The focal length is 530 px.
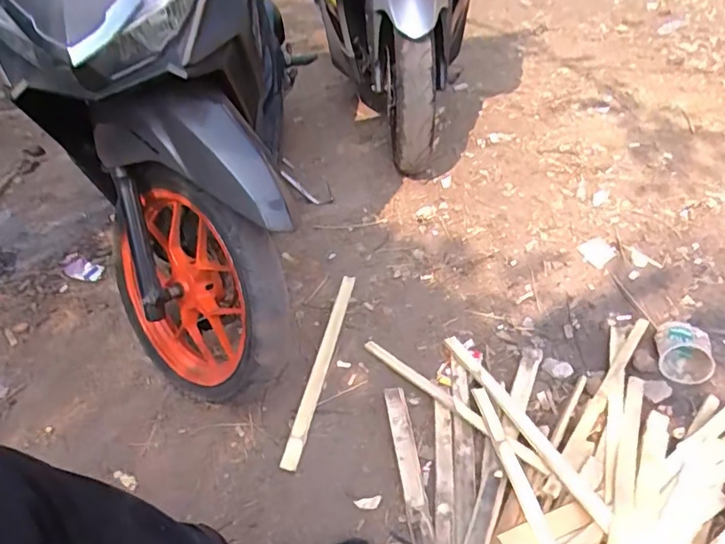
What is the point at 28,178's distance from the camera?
6.843 feet

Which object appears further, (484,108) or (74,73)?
(484,108)

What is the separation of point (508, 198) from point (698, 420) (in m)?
0.905

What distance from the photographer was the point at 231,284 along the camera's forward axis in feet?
3.571

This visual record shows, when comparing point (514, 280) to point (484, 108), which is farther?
point (484, 108)

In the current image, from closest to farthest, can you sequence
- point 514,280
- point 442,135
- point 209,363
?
point 209,363, point 514,280, point 442,135

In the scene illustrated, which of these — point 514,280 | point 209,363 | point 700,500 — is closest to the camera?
point 700,500

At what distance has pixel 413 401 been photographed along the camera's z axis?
1049 mm

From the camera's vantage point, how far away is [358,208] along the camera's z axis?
1.635 m

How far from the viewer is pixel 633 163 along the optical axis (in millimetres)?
1811

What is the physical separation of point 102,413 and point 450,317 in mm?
782

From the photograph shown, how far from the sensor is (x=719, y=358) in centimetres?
109.8

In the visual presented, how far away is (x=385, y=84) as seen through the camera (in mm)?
2011

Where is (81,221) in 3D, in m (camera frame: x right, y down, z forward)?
(-0.926, -0.167, 1.768)

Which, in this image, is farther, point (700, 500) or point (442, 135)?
point (442, 135)

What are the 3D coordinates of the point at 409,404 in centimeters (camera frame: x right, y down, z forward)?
(9.2, 25.8, 104.1)

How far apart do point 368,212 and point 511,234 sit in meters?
0.430

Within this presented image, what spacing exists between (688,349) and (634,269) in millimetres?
333

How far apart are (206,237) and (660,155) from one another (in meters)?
1.595

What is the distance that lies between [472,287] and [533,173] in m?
0.712

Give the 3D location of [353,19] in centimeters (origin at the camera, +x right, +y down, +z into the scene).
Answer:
(-4.2, -119.8, 253.5)

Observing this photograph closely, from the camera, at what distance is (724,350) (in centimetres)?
110.8

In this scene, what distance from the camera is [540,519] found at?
79.9 cm
